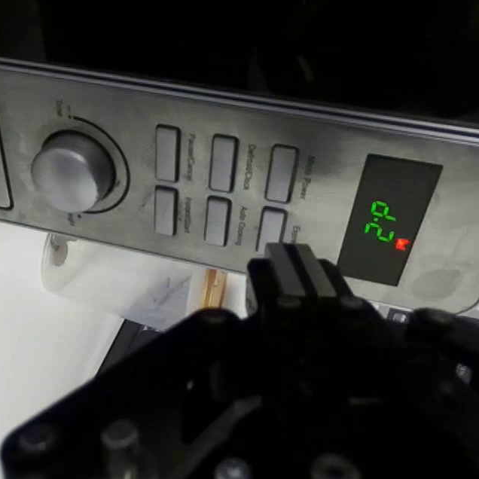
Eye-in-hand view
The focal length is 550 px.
To carry the round knob over to the green display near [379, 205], should the arm head toward the left side of the frame?

No

If someone pokes the right side of the round knob from the camera's perspective, does it slide closer or farther with respect to the button near [285, 154]?

Farther

To set a cup down as far from the green display as possible, which side of the image should it go on, left or right?

Left

